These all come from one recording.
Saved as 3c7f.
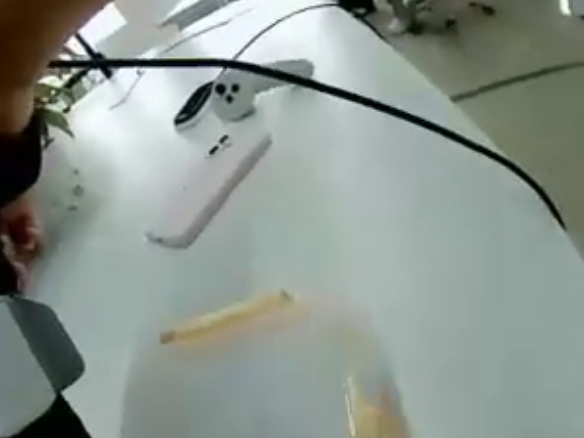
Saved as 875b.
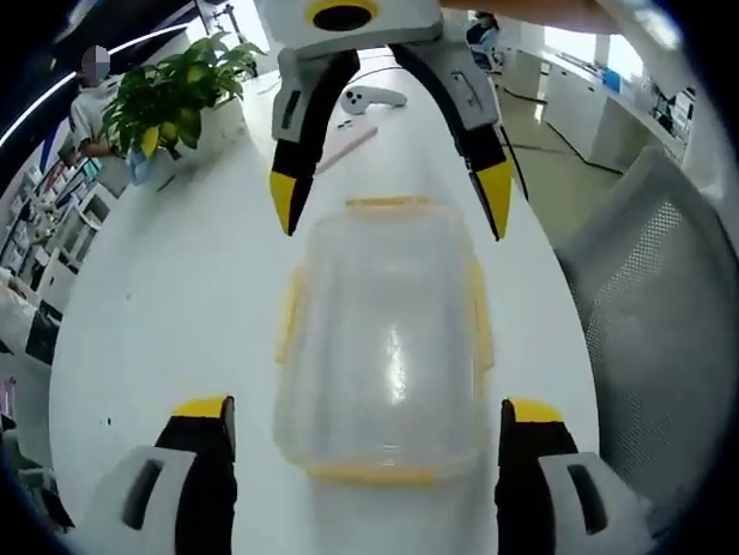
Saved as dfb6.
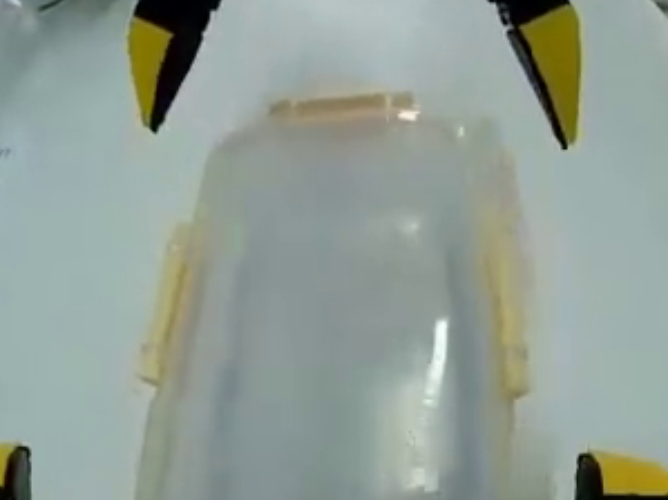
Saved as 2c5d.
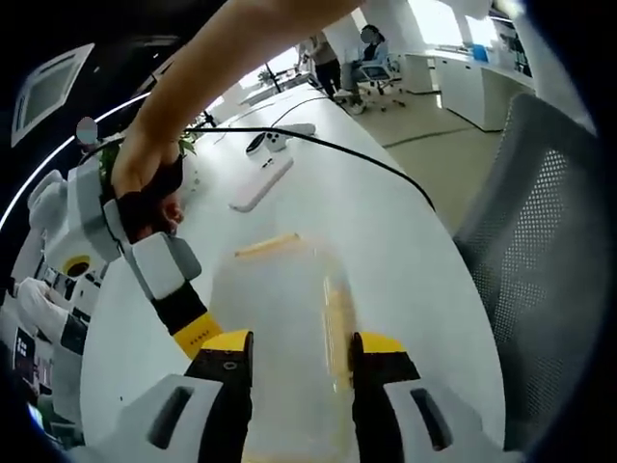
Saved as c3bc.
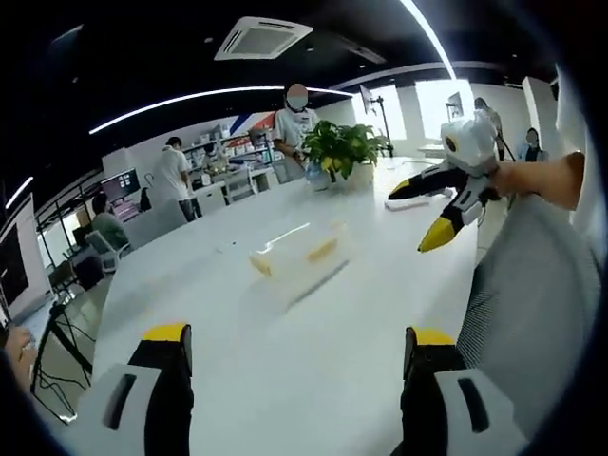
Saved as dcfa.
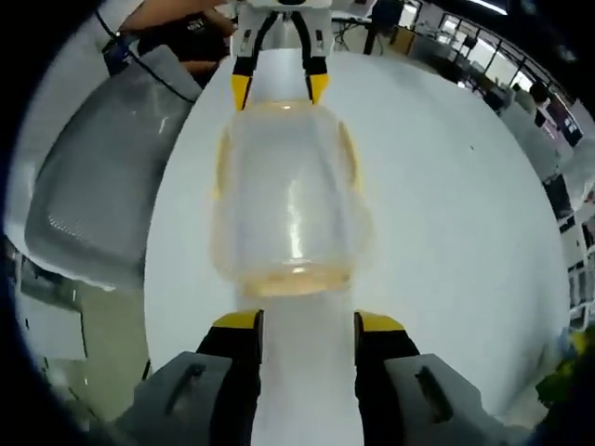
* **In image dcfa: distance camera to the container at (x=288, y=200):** 21.4 centimetres
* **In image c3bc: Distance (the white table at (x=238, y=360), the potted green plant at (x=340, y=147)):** 79.5 centimetres
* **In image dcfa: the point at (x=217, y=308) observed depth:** 16.6 centimetres
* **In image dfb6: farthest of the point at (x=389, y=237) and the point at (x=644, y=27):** The point at (x=644, y=27)
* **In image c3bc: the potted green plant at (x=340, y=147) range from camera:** 76.3 centimetres
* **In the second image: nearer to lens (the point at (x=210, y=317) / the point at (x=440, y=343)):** The point at (x=440, y=343)
